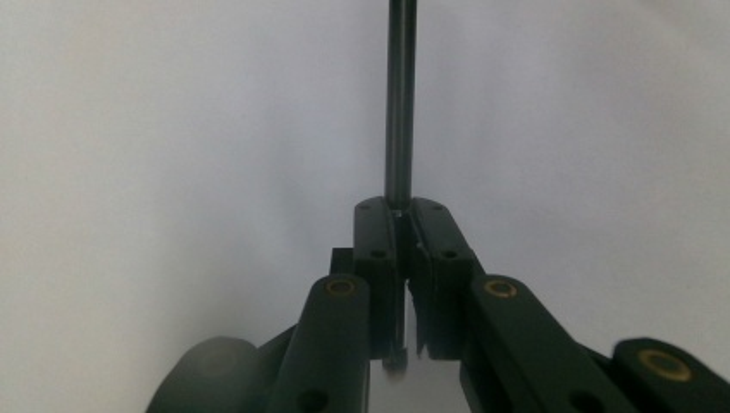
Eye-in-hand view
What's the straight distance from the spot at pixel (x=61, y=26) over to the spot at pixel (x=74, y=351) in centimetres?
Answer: Close to 13.2 cm.
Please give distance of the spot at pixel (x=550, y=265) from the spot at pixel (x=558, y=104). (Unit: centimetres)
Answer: About 5.5 cm apart.
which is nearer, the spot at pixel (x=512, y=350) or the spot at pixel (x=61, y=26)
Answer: It looks like the spot at pixel (x=512, y=350) is nearer.
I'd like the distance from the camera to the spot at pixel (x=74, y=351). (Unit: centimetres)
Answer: Looks like 14.6 cm.
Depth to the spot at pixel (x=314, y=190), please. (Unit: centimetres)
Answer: Around 13.6 cm.
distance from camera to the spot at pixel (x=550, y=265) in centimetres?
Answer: 12.4 cm or so.
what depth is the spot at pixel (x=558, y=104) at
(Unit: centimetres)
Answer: Looks like 12.5 cm.
